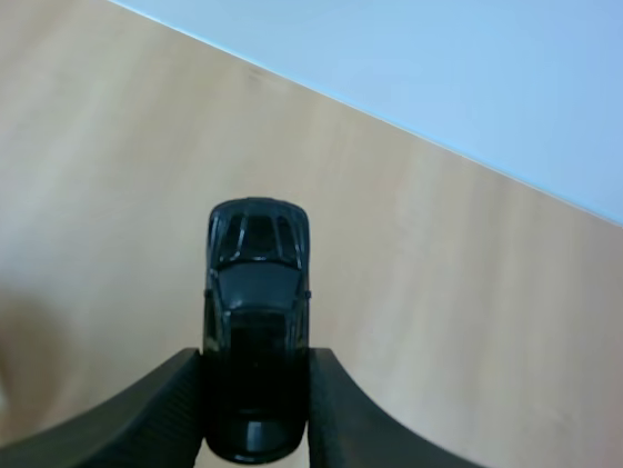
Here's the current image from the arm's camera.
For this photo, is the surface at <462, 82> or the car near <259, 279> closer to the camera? the car near <259, 279>
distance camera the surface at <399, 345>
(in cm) approx. 26.5 cm
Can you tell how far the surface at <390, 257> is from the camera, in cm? approx. 28.7 cm
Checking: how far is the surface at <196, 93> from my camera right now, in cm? approx. 30.2 cm
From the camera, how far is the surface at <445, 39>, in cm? approx. 25.7 cm
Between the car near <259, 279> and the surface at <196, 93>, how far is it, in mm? approx. 236 mm
